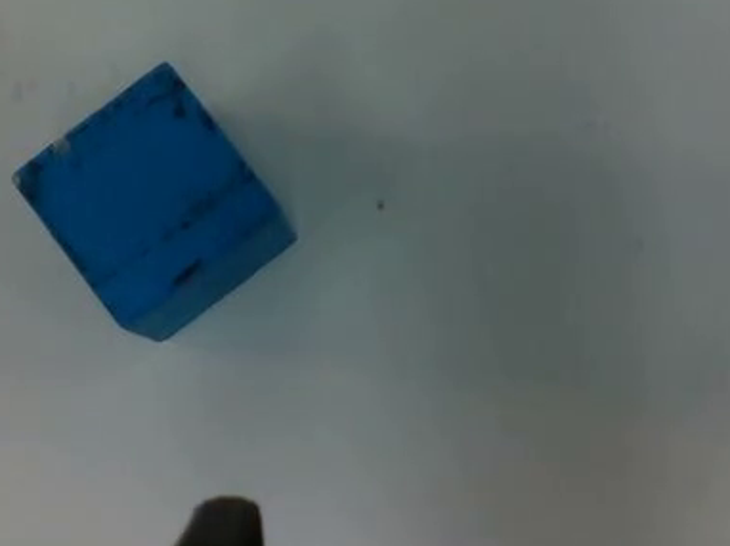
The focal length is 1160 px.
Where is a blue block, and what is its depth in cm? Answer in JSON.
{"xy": [151, 203], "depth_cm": 28.6}
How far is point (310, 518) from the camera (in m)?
0.319
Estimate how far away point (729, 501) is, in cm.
31.2
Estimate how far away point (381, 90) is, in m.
0.337
